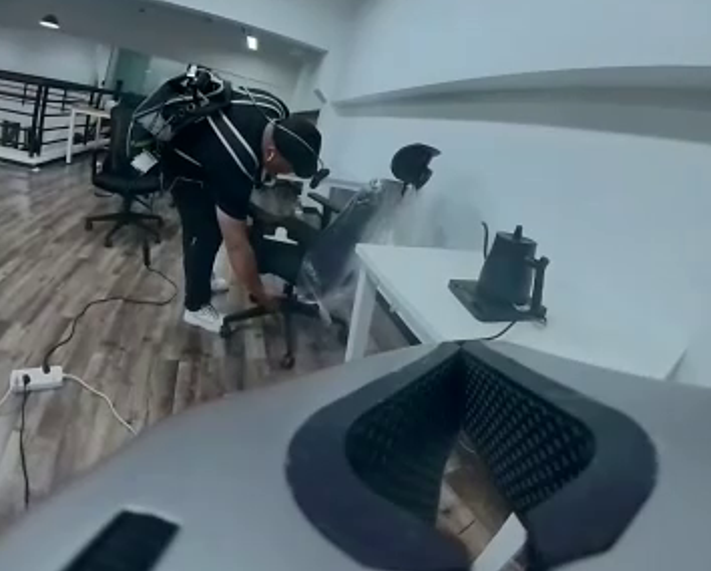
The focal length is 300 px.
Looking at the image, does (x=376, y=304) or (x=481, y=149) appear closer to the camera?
(x=481, y=149)

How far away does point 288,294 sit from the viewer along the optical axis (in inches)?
69.90

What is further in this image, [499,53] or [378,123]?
[378,123]

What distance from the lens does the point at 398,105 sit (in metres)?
1.988

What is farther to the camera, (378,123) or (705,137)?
(378,123)

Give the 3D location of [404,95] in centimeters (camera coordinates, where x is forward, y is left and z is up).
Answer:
(176.8, -26.9, 126.6)

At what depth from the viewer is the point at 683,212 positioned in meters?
0.478

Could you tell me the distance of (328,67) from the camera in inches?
125.45

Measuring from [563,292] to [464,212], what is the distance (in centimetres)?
66.8

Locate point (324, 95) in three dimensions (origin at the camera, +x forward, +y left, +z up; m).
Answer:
(3.380, 0.517, 2.287)

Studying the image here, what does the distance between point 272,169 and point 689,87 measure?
1.471m

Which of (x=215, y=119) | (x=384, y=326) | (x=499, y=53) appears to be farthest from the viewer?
(x=384, y=326)

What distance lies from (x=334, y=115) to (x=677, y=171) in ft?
12.068

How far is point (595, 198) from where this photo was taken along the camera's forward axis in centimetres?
73.2

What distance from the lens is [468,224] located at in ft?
4.388

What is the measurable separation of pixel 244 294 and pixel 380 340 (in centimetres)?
91.5

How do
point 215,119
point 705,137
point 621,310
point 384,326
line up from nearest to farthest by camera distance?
point 705,137, point 621,310, point 215,119, point 384,326

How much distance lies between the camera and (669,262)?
541mm

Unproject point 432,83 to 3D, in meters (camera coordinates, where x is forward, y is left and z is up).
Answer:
(1.312, -0.352, 1.045)

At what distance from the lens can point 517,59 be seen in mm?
784

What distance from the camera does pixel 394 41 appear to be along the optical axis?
5.733 ft

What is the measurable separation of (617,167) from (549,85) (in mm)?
441

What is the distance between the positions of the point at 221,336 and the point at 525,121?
1.775 meters
